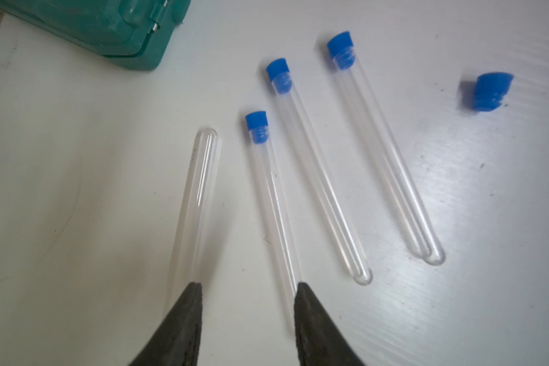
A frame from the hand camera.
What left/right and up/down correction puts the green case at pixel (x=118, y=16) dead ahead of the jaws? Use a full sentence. The sideways and vertical offset from the gripper's axis to the green case is 8.1cm left and 10.8cm up.
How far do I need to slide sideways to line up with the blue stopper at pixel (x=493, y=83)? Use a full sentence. The left/right gap between the gripper fingers and the blue stopper at pixel (x=493, y=83) measures 16.1cm right.
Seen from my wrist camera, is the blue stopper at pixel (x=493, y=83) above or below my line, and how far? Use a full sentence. The vertical component of the blue stopper at pixel (x=493, y=83)'s offset from the gripper axis, in the wrist image, is 7.2cm up.
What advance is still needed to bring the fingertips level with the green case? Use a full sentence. The remaining forward travel before the fingers are even with the green case is 9.9cm.
